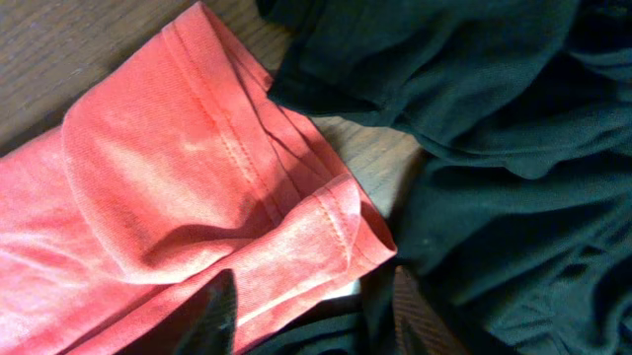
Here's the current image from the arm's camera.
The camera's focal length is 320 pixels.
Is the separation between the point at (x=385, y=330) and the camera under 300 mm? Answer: yep
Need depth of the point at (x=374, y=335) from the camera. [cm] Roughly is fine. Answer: Close to 16 cm.
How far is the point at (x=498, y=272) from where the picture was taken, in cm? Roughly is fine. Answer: Approximately 15 cm.
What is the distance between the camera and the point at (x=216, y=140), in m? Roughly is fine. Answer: I'd estimate 0.15 m.
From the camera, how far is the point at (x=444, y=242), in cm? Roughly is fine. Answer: Depth: 16 cm.
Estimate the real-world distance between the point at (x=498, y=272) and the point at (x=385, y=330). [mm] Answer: That's roughly 61 mm.
